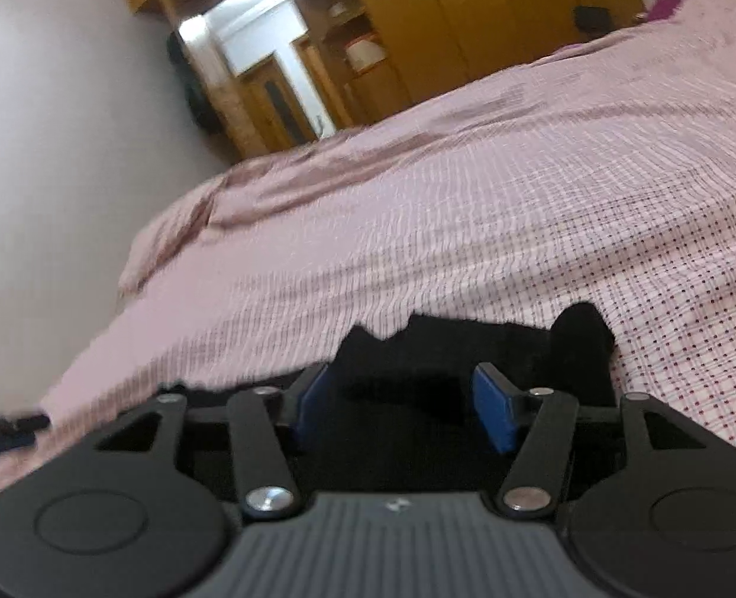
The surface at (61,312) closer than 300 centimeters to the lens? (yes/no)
yes
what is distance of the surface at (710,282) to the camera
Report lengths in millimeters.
Estimated at 195 millimeters.
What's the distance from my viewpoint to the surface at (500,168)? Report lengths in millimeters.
Depth: 521 millimeters.
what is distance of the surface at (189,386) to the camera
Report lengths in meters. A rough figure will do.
About 0.42 meters from the camera.
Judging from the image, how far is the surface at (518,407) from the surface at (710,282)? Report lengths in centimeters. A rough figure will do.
It comes to 19 centimeters.
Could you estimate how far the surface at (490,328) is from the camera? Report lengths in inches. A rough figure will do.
11 inches, roughly.
